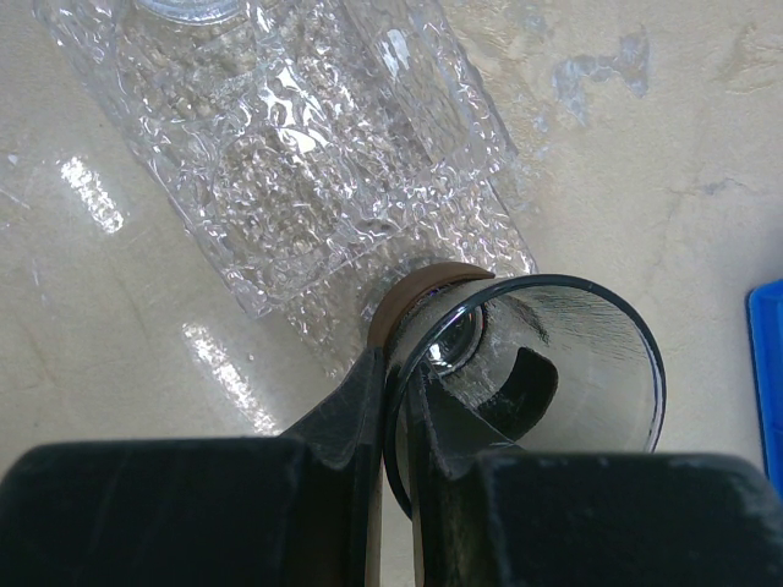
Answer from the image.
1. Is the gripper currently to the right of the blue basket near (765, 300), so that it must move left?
No
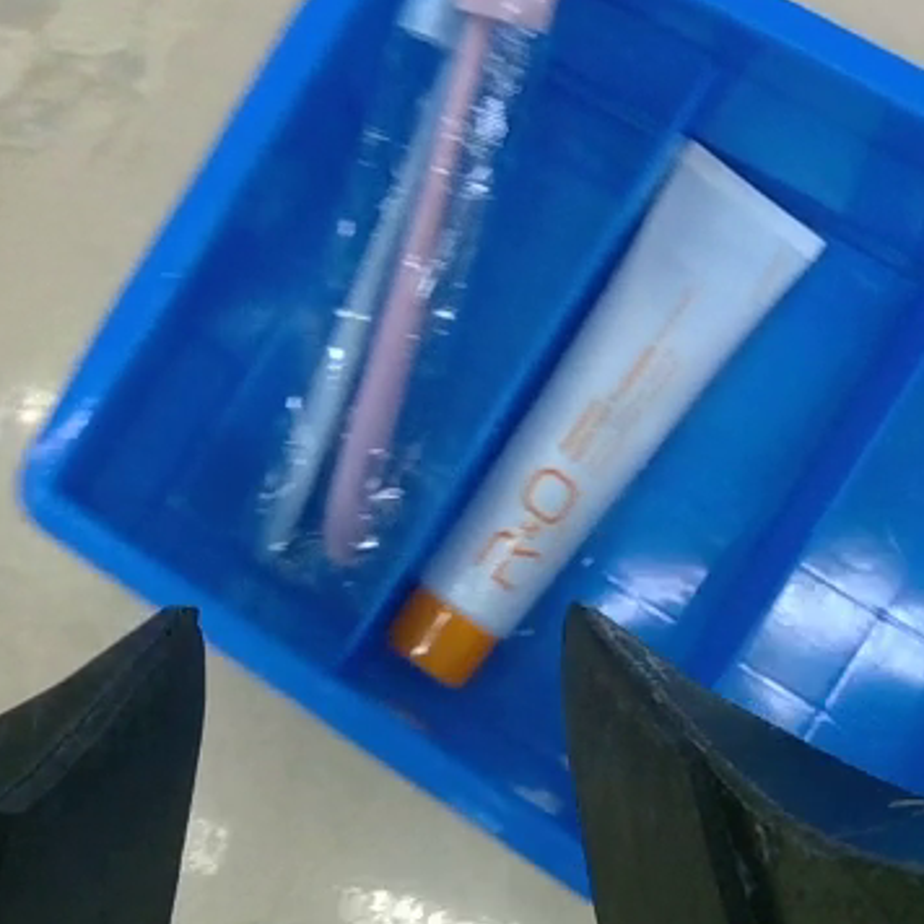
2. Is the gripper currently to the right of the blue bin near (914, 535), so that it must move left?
No
